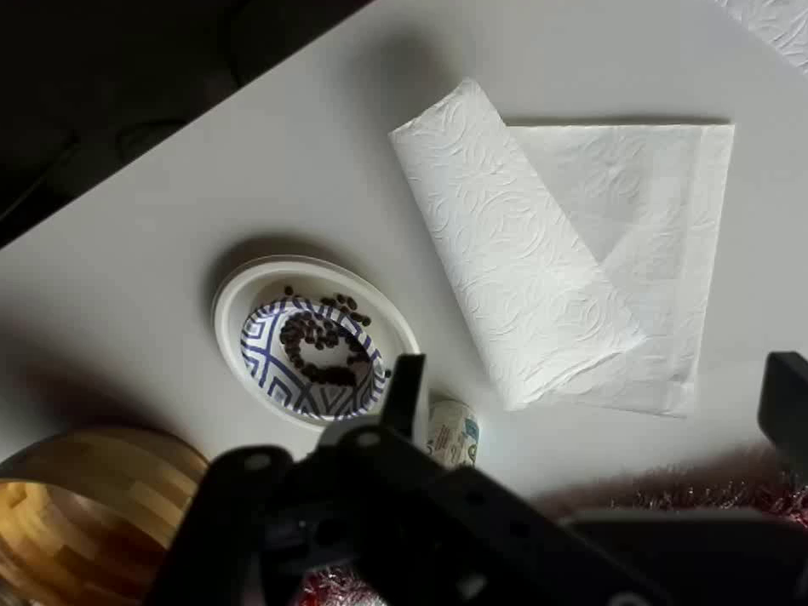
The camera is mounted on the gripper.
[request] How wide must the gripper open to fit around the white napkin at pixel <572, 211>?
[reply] 23.3 cm.
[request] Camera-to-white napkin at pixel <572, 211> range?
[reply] 51.2 cm.
